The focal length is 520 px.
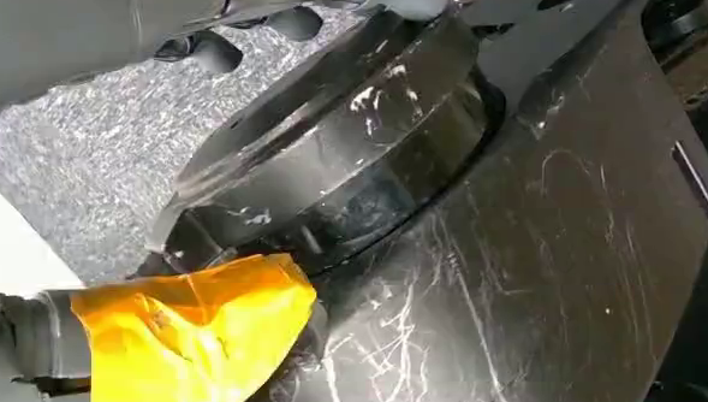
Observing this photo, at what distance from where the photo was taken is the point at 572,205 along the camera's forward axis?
0.518 ft

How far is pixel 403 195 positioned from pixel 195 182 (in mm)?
60

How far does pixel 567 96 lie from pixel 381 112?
68 millimetres

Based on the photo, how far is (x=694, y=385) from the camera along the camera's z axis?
0.250 m

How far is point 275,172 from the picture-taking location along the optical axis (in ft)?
0.426

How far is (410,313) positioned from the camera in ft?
0.431

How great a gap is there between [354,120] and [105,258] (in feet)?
3.666

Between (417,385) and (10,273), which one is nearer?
(417,385)

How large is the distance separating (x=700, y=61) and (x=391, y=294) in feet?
0.558

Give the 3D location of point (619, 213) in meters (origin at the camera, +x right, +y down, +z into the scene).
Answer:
(0.084, 0.004, 0.171)

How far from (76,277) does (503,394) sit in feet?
4.129

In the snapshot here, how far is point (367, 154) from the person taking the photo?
5.12 inches

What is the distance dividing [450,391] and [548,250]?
0.048 meters

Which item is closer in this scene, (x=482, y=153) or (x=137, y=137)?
(x=482, y=153)

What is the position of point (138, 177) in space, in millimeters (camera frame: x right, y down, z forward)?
(-395, -43, 910)

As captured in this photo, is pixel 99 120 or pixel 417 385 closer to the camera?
pixel 417 385

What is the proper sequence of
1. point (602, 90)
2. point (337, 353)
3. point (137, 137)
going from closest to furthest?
point (337, 353) < point (602, 90) < point (137, 137)

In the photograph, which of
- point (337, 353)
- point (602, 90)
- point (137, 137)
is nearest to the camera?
point (337, 353)

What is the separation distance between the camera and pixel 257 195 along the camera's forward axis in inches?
5.22

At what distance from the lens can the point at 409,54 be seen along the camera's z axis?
132 millimetres

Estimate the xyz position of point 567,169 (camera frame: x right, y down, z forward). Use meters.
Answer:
(0.063, -0.010, 0.158)

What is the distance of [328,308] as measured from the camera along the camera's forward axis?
0.130 meters

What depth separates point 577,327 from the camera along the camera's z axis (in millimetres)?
155
